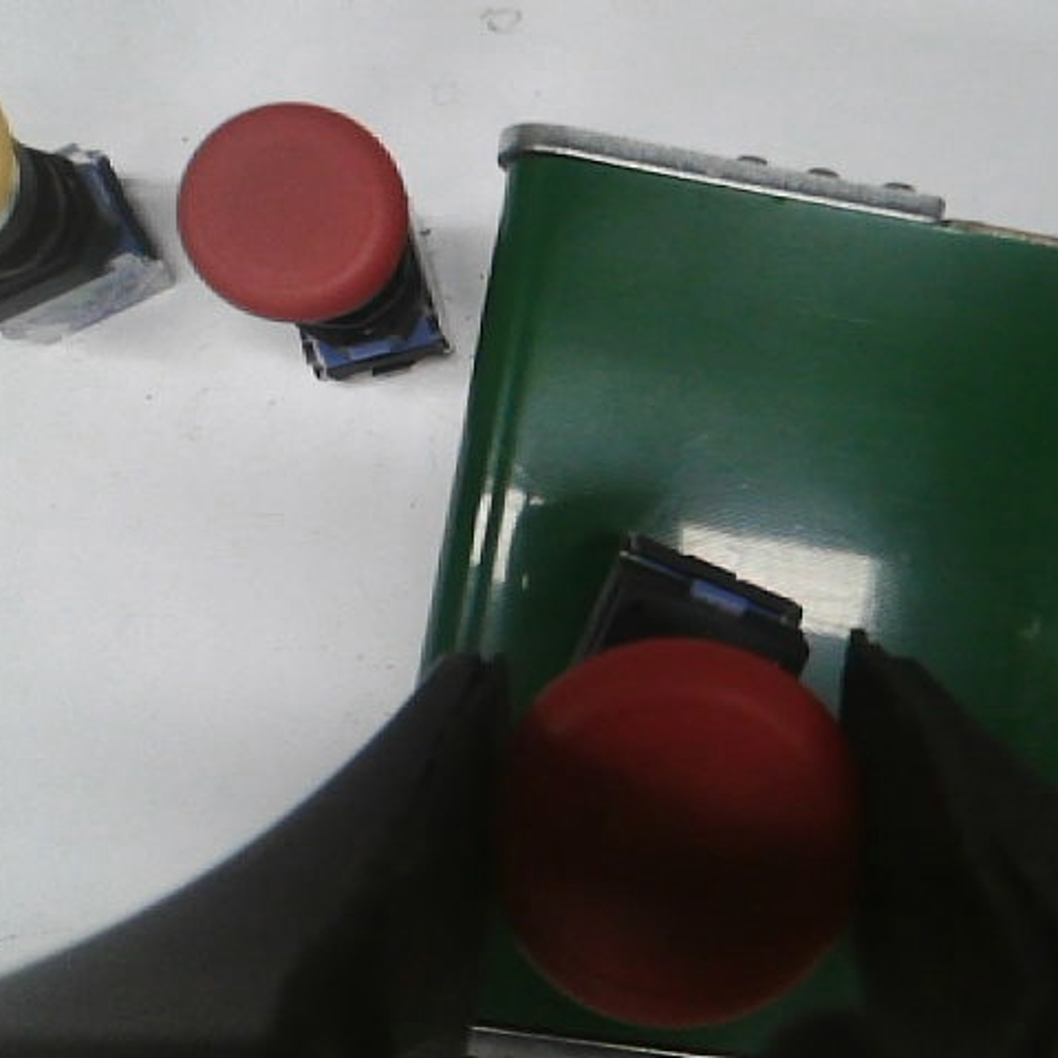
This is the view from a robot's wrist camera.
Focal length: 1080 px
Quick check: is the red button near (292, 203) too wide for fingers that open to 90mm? no
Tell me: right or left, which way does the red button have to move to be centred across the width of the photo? right
